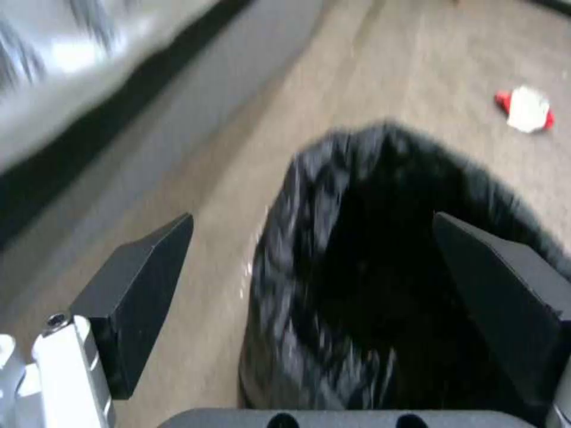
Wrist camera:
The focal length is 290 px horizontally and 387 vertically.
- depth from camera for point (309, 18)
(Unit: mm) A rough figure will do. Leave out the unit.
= 841
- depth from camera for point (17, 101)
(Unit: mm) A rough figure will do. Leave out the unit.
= 186
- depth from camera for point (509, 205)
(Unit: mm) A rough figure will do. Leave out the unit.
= 257
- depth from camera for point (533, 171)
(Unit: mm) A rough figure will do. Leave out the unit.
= 761
